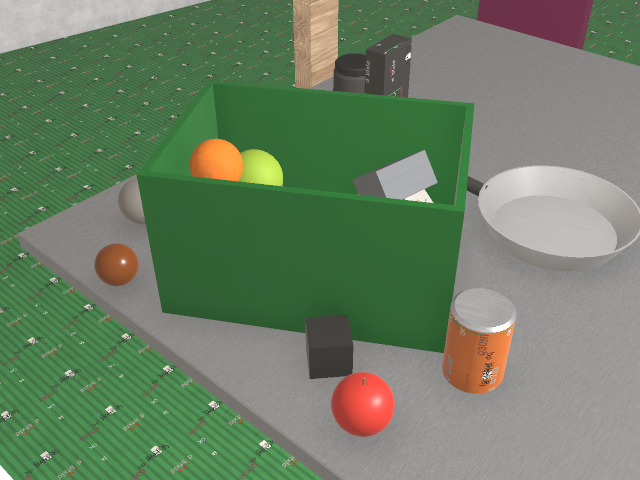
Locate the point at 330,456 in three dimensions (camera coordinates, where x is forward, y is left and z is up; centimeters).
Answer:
(80.7, -1.2, -23.9)

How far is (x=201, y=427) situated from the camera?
1.77 metres

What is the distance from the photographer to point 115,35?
372.4 cm

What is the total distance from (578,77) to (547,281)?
2.304 ft

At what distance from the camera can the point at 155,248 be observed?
923 mm

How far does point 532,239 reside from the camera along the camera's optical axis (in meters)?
1.11

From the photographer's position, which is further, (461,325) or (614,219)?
(614,219)

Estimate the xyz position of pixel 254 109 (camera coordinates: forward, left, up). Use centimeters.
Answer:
(106.1, 9.5, 18.9)

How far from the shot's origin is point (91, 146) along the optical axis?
2.84 meters

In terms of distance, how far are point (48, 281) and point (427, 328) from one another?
63.32 inches

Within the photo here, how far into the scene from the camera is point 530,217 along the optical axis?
3.784 feet

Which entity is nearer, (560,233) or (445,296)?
(445,296)

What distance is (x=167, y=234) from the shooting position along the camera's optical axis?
90.4cm

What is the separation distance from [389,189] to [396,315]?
16.0 centimetres

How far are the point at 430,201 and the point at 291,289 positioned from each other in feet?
0.90

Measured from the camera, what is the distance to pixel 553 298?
39.73 inches

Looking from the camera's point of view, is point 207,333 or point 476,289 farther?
point 207,333
